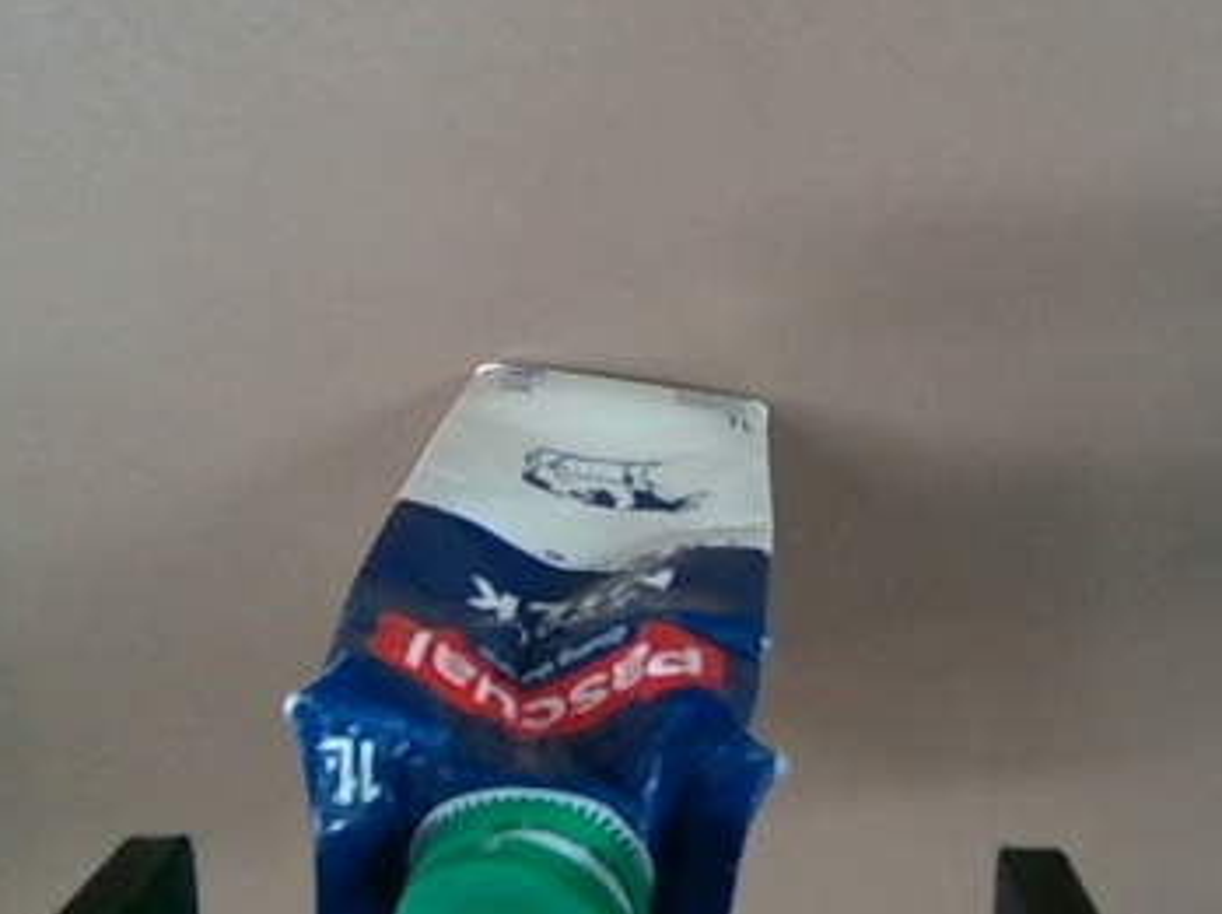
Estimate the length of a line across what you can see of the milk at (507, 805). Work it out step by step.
Actual size ~ 5.6 cm
Endpoints: (304, 783), (746, 831)
Size in the image = sqrt((746 - 304)**2 + (831 - 783)**2) = 445 px
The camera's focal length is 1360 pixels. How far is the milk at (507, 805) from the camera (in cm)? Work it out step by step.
Distance = focal length * actual size / size in the image = 1360 * 5.6 / 445 = 17.1 cm
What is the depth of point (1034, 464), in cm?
35.0
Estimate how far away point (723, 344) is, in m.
0.345
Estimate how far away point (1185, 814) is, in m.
0.372
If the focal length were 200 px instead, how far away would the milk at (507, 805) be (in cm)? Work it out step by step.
Distance = focal length * actual size / size in the image = 200 * 5.6 / 445 = 2.5 cm
